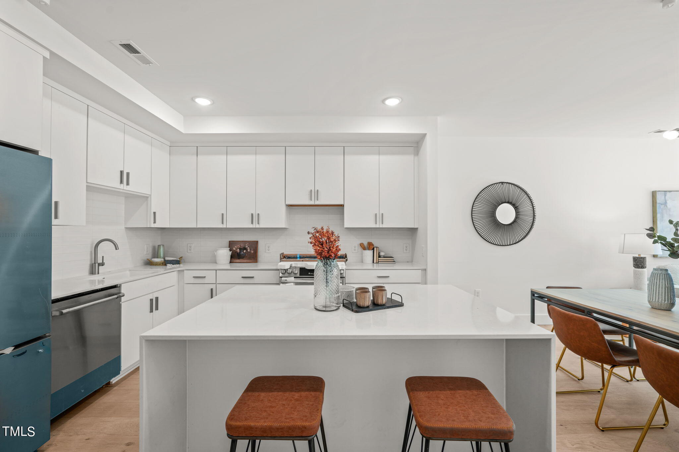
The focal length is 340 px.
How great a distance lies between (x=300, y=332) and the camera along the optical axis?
1370 millimetres

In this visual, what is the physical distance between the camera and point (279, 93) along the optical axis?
2.99m

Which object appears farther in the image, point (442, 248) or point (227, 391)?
point (442, 248)

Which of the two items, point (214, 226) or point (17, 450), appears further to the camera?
point (214, 226)

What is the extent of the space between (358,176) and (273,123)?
1.13 meters

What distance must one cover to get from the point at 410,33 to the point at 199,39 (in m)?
1.33

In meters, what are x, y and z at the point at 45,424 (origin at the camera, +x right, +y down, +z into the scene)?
(-1.64, 1.11, 1.89)

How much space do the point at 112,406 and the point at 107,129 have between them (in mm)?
2212

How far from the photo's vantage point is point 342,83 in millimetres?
2785

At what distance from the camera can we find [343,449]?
1736 millimetres

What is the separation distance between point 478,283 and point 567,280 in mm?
1193

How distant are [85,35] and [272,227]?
253 cm

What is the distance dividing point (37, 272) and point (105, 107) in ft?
5.54

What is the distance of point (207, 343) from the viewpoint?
1.71 m

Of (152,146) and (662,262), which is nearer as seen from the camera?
(152,146)

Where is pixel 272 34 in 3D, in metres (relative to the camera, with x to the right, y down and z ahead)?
(-0.42, -1.19, 2.11)

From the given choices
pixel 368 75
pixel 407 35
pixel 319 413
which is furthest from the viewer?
pixel 368 75

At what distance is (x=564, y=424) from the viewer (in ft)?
7.29

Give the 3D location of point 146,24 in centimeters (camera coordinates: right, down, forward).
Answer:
(-113, -119, 199)

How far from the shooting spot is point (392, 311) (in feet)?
5.72

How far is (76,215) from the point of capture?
2.52m

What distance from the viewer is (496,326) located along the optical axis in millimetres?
1457

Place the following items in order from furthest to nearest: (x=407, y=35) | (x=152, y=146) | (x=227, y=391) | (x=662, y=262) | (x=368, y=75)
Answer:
(x=662, y=262) > (x=152, y=146) > (x=368, y=75) > (x=407, y=35) > (x=227, y=391)
